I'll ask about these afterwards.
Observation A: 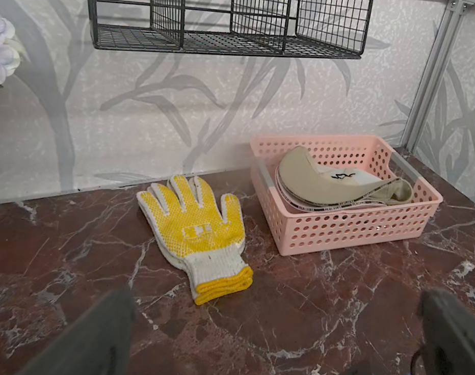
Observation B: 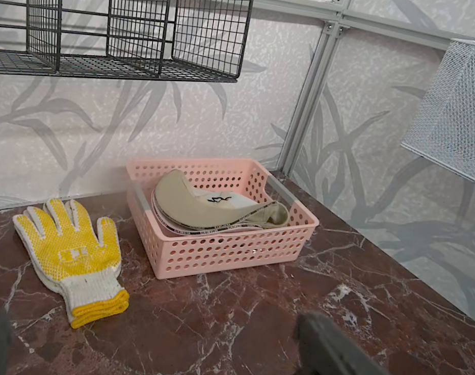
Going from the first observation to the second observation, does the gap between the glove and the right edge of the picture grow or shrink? Grow
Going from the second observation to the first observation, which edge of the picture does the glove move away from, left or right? Left
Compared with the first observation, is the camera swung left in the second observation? No
